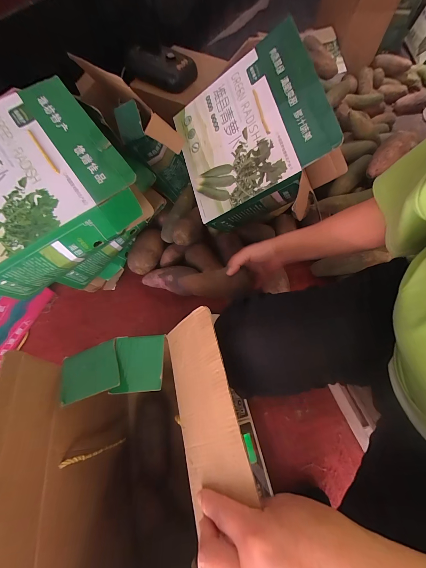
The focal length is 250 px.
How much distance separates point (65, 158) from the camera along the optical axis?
508 millimetres

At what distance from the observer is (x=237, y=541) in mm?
176

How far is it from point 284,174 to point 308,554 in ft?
1.92

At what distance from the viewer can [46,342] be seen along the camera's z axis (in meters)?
0.70

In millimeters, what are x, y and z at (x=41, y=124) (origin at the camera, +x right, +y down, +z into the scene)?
(-360, -335, 533)

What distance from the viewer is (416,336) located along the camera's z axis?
0.25 metres

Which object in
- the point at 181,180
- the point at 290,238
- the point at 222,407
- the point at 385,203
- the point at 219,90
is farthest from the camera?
the point at 181,180

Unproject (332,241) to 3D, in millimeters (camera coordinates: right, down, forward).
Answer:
(209, -73, 431)

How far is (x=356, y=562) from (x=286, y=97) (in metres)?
0.71

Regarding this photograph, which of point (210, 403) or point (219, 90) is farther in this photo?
point (219, 90)

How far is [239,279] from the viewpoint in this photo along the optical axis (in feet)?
1.64

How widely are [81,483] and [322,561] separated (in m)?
0.29

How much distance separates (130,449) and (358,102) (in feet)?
4.67

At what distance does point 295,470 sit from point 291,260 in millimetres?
477

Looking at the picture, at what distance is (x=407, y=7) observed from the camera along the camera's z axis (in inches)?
45.54

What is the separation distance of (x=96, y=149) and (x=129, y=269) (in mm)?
359

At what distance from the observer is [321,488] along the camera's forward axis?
544 millimetres

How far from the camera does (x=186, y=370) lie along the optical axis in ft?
0.96

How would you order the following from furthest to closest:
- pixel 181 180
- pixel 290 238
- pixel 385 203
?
pixel 181 180 > pixel 290 238 > pixel 385 203

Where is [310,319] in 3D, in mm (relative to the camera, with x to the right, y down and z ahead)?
(133, 48, 340)

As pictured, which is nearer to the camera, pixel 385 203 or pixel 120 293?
pixel 385 203

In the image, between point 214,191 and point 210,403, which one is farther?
point 214,191

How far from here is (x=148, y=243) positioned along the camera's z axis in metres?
0.76
